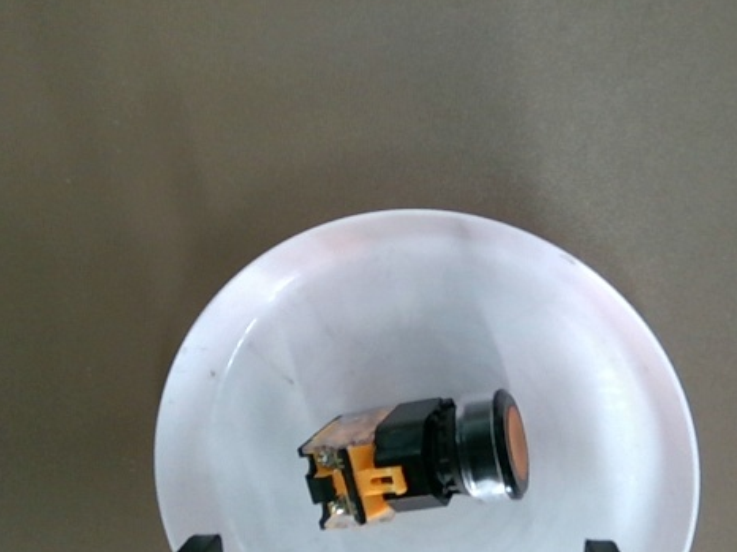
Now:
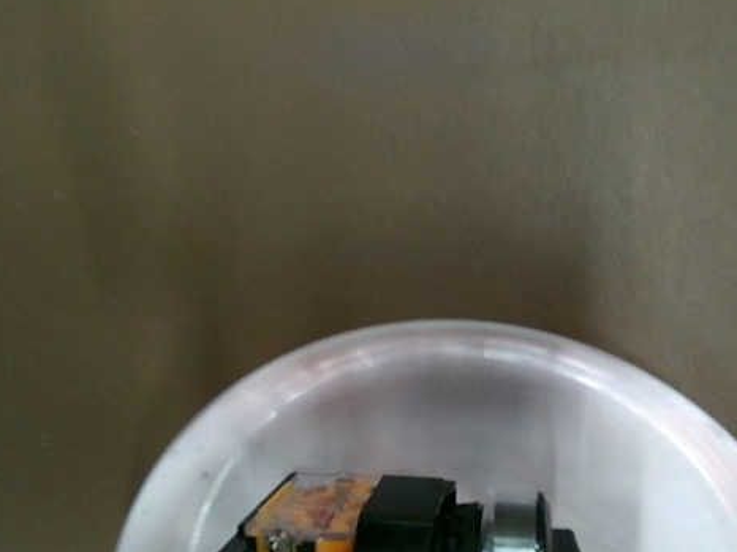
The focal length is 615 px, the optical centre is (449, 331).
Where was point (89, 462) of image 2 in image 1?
[123, 382]
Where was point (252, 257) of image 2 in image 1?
[224, 196]
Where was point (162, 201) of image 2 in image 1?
[148, 164]
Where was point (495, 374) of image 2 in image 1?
[423, 255]
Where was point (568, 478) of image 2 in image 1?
[494, 331]
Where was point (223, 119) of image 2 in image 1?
[186, 91]
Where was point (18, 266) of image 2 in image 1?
[45, 234]
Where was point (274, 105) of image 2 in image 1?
[223, 74]
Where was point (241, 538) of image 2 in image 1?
on the gripper
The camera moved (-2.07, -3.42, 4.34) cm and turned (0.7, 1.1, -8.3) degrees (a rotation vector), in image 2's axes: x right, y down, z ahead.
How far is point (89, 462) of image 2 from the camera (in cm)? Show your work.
Match in image 1: (123, 382)
Lens distortion: small
With the camera's turn undone = (123, 382) rotated by (-0.7, -1.1, 8.3) degrees = (103, 341)
Shift in y = 341 - 462 = -121 px
Pixels from centre = 341 - 331 = 10 px
Depth = (focal length * move down - pixels from centre * move ahead) / shift = (615 * (-3.42) - 10 * 4.34) / (-121) = (-2103.3 - 43.4) / (-121) = -2146.7 / (-121) = 17.7 cm
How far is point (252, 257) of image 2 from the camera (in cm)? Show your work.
Match in image 1: (224, 196)
Lens distortion: small
With the camera's turn undone = (224, 196) rotated by (-0.7, -1.1, 8.3) degrees = (233, 171)
Shift in y = 171 - 257 = -86 px
Pixels from centre = 171 - 331 = -160 px
Depth = (focal length * move down - pixels from centre * move ahead) / shift = (615 * (-3.42) - (-160) * 4.34) / (-86) = (-2103.3 - (-694.4)) / (-86) = -1408.9 / (-86) = 16.4 cm
